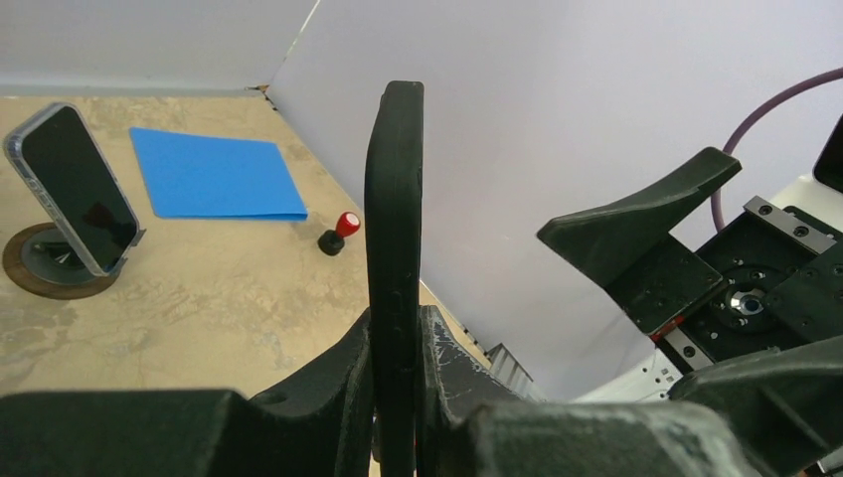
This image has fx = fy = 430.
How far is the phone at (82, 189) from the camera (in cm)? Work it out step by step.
True size ≈ 14.4 cm
Edges: (30, 117), (125, 249)
Size in pixels = √((125 - 30)² + (249 - 117)²) = 163 px
Distance from the camera = focal length · true size / size in pixels = 430 · 14.4 / 163 = 38.0 cm
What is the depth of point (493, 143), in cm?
75.1
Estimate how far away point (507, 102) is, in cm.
72.2
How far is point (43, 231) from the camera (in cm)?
42.9
